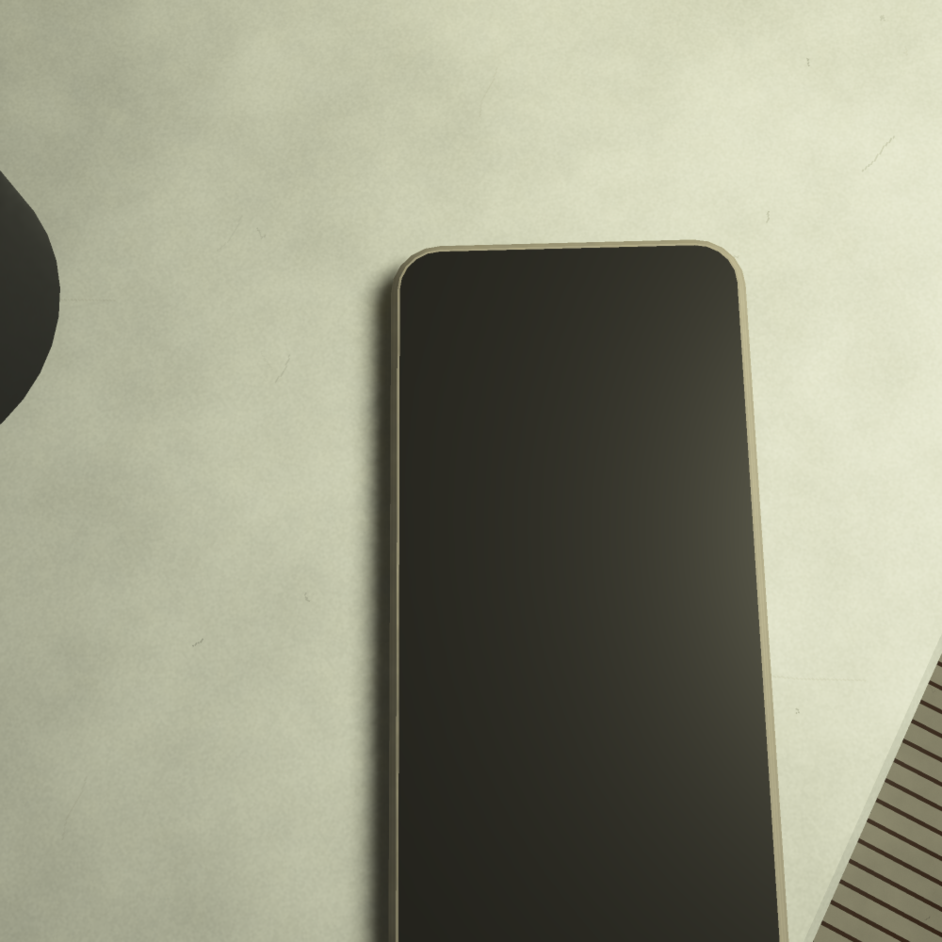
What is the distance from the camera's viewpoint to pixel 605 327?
0.273 m

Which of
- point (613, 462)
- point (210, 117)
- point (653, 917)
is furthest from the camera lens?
point (210, 117)

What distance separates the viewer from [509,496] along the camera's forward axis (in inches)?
10.42

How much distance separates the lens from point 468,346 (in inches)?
10.74

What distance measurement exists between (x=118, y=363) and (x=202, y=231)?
0.035 metres

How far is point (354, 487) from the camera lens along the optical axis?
275mm

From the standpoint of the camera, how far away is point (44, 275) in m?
0.279

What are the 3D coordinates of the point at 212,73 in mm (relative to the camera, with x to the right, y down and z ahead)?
(-59, -90, 300)

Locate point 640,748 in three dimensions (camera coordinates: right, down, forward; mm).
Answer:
(32, 53, 252)

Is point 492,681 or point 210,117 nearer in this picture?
point 492,681

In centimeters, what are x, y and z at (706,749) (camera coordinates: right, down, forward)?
(4.5, 5.3, 25.1)

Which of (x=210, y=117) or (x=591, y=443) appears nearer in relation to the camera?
(x=591, y=443)

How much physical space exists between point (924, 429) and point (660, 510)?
0.195ft

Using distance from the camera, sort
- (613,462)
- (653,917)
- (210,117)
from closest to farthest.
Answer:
(653,917), (613,462), (210,117)

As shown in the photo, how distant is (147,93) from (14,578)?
0.371 ft

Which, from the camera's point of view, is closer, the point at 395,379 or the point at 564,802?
the point at 564,802

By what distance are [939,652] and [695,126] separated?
124mm

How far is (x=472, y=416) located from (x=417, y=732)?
0.064 m

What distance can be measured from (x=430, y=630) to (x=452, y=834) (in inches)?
1.53

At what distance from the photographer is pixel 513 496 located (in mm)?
265

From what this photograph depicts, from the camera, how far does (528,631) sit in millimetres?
258

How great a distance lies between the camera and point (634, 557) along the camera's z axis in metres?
0.261

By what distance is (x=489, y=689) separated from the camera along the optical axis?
256 mm
